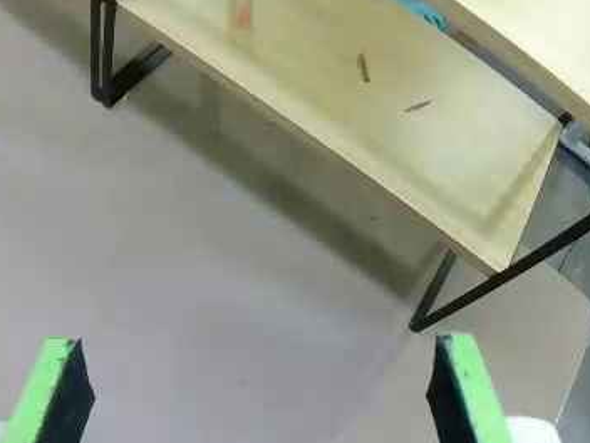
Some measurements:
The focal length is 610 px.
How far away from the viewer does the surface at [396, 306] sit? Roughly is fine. Looks like 61 cm.
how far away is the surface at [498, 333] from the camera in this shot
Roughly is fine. I'd say 62 cm.
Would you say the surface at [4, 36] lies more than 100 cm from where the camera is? no
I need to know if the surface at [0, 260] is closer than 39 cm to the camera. no
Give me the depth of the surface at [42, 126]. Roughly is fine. Looks like 58 cm.
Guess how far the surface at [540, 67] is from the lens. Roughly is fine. Approximately 31 cm.
